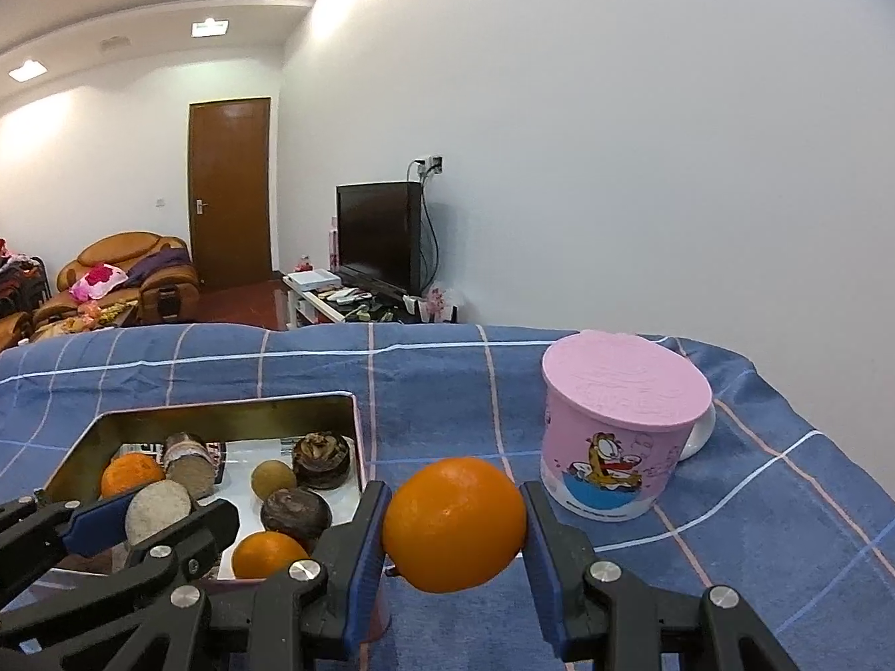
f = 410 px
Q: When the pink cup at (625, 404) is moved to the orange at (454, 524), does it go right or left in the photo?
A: left
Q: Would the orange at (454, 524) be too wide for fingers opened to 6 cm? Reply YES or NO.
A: NO
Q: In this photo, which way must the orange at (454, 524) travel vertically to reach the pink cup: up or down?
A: up
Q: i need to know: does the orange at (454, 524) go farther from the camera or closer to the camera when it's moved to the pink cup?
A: farther
